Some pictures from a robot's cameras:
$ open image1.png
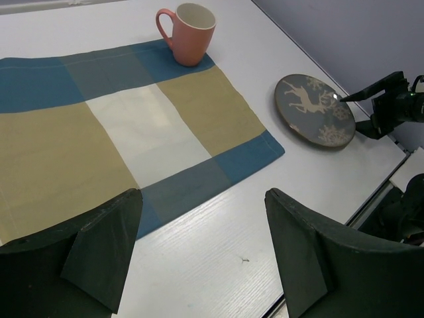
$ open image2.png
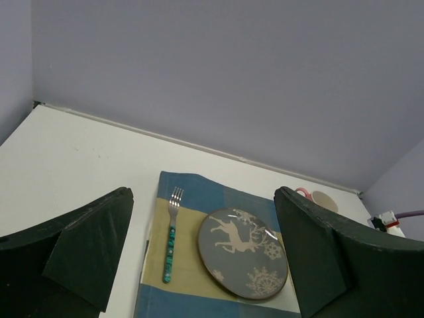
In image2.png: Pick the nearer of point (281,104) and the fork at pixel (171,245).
the fork at pixel (171,245)

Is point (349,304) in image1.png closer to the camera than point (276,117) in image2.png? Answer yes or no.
yes

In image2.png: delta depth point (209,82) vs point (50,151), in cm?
13.0 centimeters

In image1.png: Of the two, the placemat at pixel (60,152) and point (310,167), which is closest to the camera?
the placemat at pixel (60,152)

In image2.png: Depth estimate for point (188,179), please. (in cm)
65.8 centimeters

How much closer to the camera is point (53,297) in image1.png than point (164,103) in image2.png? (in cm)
65.2 centimeters

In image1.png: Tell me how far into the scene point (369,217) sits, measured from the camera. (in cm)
50.0 centimeters

